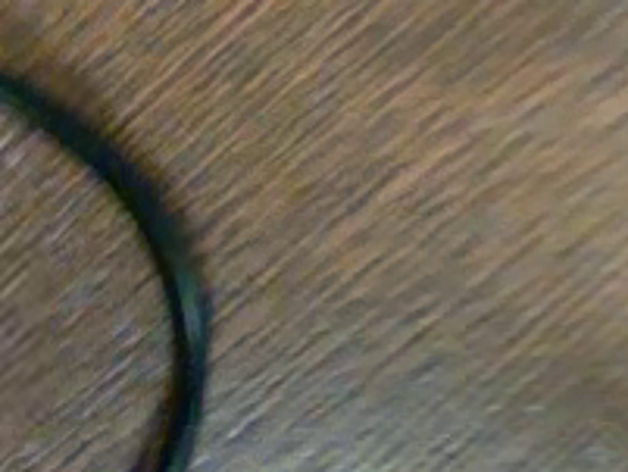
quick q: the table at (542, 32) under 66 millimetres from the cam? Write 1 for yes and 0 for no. 0
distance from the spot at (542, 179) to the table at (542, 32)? Approximately 15 millimetres.
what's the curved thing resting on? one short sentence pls It's resting on a brown surface with a wood-grain look.
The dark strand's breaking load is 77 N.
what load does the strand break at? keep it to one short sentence The strand breaks at 77 N.
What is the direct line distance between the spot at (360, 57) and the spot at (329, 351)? Approximately 31 millimetres.
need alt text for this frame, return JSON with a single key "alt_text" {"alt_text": "Blurry close-up of a dark curved strand on a brown, streaked surface"}
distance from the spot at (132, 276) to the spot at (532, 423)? Approximately 44 millimetres.
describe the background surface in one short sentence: It's a brownish surface with diagonal wood-grain streaks.
